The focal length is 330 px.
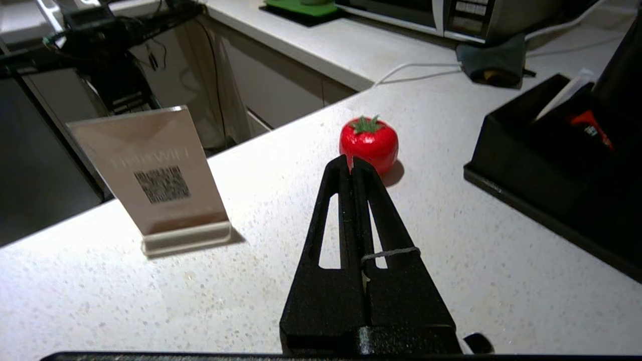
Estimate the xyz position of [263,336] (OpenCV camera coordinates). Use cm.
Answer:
(-5.3, 13.6, 29.2)

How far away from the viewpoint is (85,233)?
389mm

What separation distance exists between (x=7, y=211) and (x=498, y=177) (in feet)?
6.05

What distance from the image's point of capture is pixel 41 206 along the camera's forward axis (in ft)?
4.77

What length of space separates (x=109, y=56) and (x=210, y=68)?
0.49 metres

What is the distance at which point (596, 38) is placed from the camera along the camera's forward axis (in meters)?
0.71

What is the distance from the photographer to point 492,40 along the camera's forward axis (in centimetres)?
64.0

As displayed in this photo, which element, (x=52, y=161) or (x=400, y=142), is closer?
(x=400, y=142)

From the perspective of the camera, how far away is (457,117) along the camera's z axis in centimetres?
51.8

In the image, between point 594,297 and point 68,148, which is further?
point 68,148

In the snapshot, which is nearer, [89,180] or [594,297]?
[594,297]

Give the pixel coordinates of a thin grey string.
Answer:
(392, 252)

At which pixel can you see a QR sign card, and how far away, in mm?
(151, 175), 320 mm

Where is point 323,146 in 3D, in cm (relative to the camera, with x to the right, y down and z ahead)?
(0.1, -5.6, 48.7)

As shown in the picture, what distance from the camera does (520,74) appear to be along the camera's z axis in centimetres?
56.0

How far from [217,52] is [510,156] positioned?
4.119 feet

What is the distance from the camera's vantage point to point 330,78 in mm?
771

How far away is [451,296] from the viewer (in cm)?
30.9

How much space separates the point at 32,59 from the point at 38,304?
0.96 m
